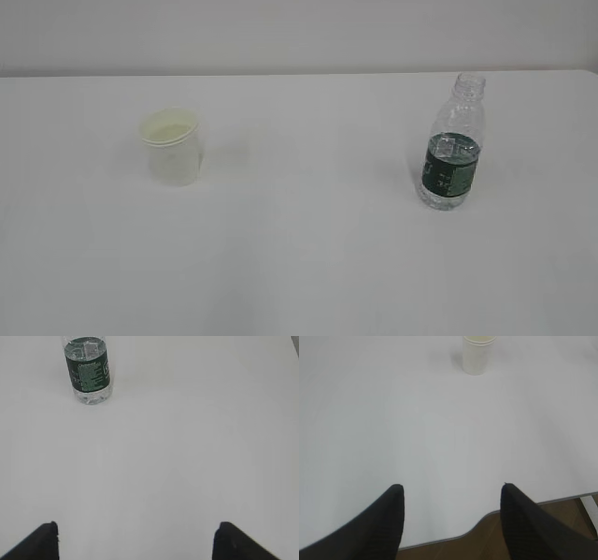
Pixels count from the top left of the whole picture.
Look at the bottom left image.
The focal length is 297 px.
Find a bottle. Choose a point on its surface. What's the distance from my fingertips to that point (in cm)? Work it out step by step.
Where the fingertips would meet: pixel (133, 532), depth ~ 12.1 cm
Bottle: pixel (86, 372), depth ~ 41.4 cm
Ahead = object depth - fingertip depth = 41.4 - 12.1 = 29.3 cm
Right of the fingertips ~ -6.8 cm
Down from the fingertips ~ -16.1 cm
Distance = sqrt(ahead**2 + right**2 + down**2) = sqrt(29.3**2 + (-6.8)**2 + (-16.1)**2) = 34.1 cm
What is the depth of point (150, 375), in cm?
50.5
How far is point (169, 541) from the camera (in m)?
0.339
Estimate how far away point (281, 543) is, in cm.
33.9
